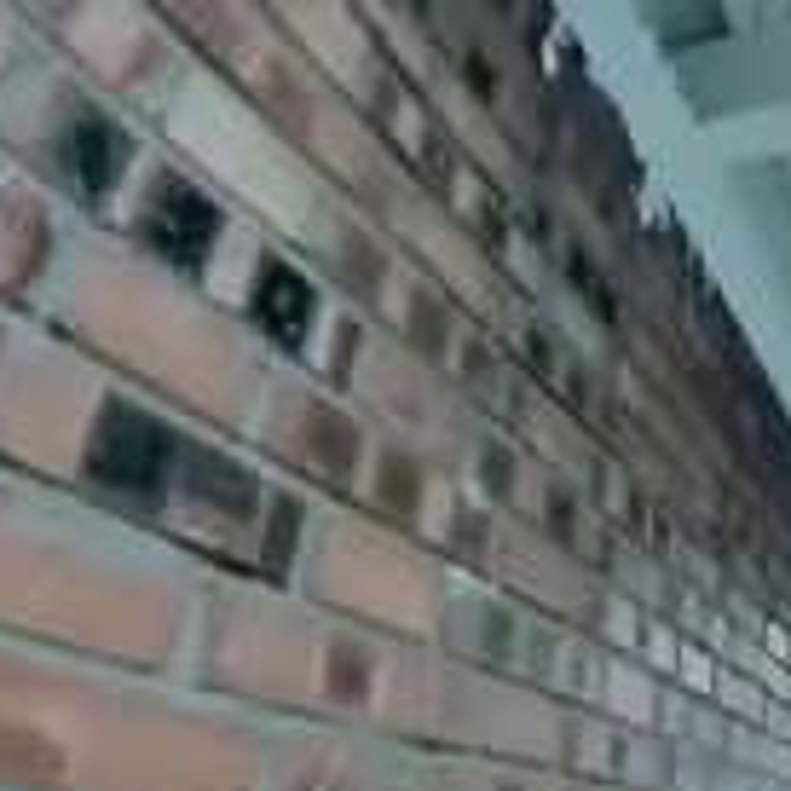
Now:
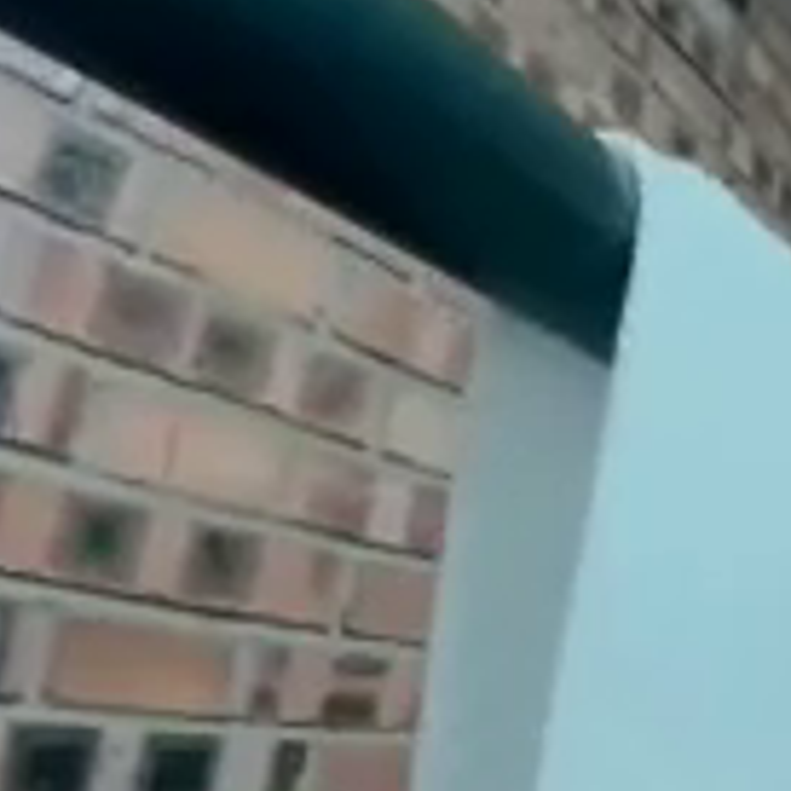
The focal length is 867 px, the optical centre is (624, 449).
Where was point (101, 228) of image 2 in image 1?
out of view
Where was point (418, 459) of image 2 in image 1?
out of view
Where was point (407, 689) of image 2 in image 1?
out of view
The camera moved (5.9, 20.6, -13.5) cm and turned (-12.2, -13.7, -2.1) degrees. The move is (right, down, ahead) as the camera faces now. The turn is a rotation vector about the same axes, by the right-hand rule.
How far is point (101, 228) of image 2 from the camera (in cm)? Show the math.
Match in image 1: out of view, so can't triangulate
Estimated depth ≈ 41.3 cm
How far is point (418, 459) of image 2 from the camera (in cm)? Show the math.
Match in image 1: out of view, so can't triangulate
Estimated depth ≈ 59.3 cm
